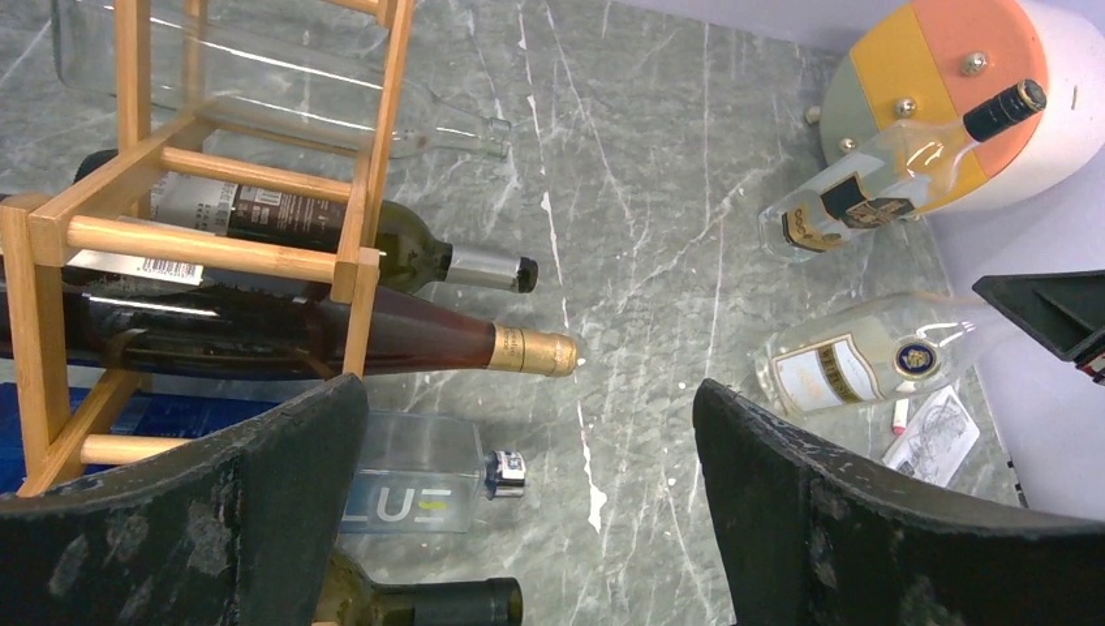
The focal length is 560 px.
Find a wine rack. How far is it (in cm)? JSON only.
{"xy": [63, 224], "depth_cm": 20.3}
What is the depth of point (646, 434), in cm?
53.4
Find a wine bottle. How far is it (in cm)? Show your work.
Position in the image: (895, 175)
Edge pixels: (883, 130), (923, 206)
Size in pixels = √((923 - 883)² + (206 - 130)²) = 86 px
Physical size ≈ 8.2 cm
Distance from the camera = focal length × physical size / size in pixels = 560 × 8.2 / 86 = 53.4 cm
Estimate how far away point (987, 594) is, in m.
0.056
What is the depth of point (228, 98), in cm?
37.3
